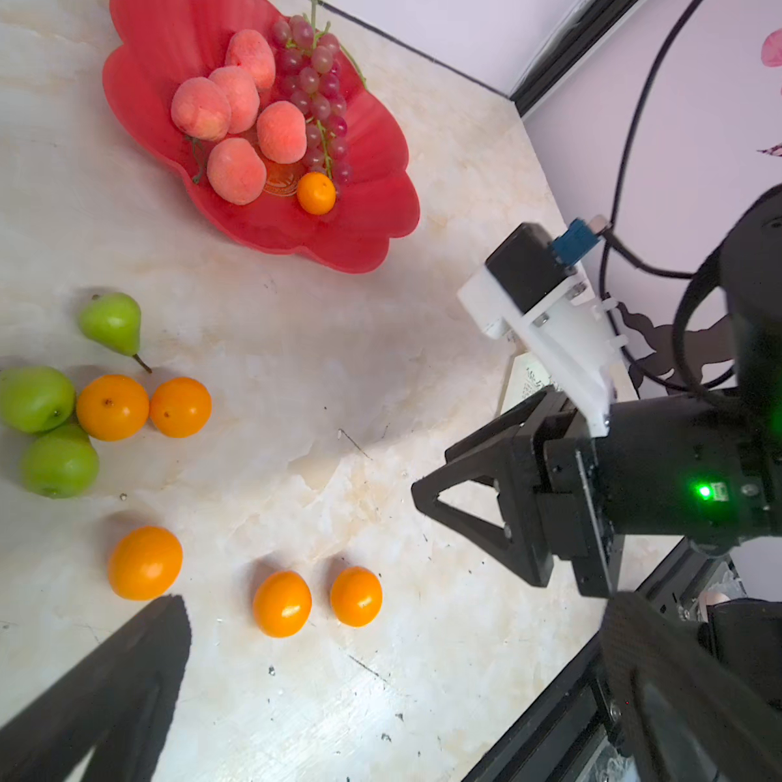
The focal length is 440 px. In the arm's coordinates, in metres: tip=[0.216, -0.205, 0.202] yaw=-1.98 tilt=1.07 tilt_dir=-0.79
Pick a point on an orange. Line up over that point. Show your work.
Orange: at (144, 568)
Spot straight below the gripper: (183, 623)
Offset right in the picture ≈ -0.029 m
Offset up in the picture ≈ 0.022 m
Picture right, in the arm's axes = (cos(yaw), sin(yaw)) = (cos(-1.98), sin(-1.98)) = (-0.398, -0.917)
Picture up, in the arm's axes = (-sin(yaw), cos(yaw)) = (0.917, -0.398)
Move = offset right · picture right + offset up · picture up = -0.029 · (-0.398, -0.917) + 0.022 · (0.917, -0.398) = (0.032, 0.018) m
Goal = tip + move = (0.216, -0.205) + (0.032, 0.018) = (0.248, -0.187) m
Distance to move = √(0.032² + 0.018²) = 0.037 m
Lined up already (within 0.02 m)? 0.037 ≥ 0.02, so no
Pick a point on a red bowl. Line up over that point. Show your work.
Red bowl: at (174, 34)
Spot straight below the gripper: (183, 623)
Offset right in the picture ≈ -0.090 m
Offset up in the picture ≈ 0.365 m
Picture right, in the arm's axes = (cos(yaw), sin(yaw)) = (cos(-1.98), sin(-1.98)) = (-0.398, -0.917)
Picture up, in the arm's axes = (-sin(yaw), cos(yaw)) = (0.917, -0.398)
Move = offset right · picture right + offset up · picture up = -0.090 · (-0.398, -0.917) + 0.365 · (0.917, -0.398) = (0.371, -0.063) m
Goal = tip + move = (0.216, -0.205) + (0.371, -0.063) = (0.587, -0.268) m
Distance to move = √(0.371² + (-0.063)²) = 0.376 m
Lined up already (within 0.02 m)? 0.376 ≥ 0.02, so no
